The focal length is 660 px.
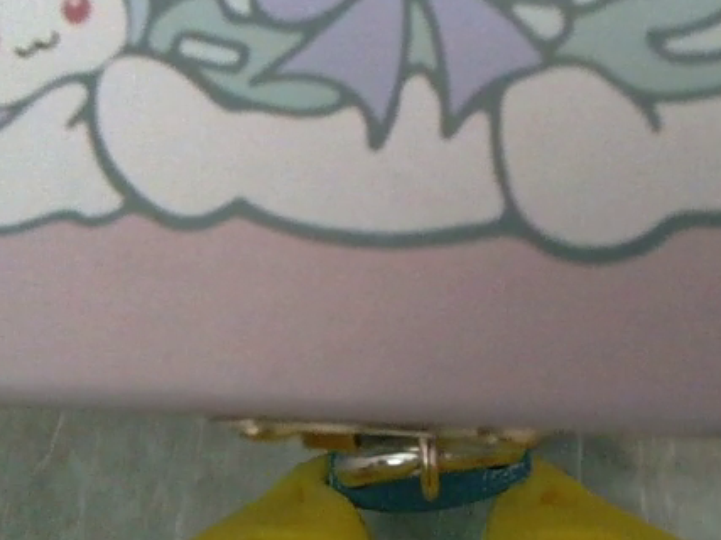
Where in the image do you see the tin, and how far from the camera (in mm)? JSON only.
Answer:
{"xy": [399, 311], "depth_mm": 50}

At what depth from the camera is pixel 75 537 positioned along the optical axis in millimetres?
117

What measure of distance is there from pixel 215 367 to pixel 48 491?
0.278 feet

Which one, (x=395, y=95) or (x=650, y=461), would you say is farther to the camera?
(x=650, y=461)

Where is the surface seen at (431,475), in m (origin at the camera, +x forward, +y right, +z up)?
(0.077, 0.008, -0.024)

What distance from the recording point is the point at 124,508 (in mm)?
116

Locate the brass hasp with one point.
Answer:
[374,437]

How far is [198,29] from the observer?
52 mm

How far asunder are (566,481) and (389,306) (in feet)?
0.158

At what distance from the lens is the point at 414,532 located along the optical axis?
0.239 ft

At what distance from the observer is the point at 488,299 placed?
1.89 inches

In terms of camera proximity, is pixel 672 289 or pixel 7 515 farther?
pixel 7 515

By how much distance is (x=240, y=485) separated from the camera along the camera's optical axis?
0.112 metres

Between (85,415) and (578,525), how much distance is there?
0.088 m

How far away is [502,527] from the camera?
7.3 cm

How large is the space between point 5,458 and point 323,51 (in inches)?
4.21

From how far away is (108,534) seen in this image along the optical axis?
0.380 ft

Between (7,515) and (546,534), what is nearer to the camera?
(546,534)

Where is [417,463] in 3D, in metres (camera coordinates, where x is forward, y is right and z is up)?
(0.076, 0.007, -0.022)
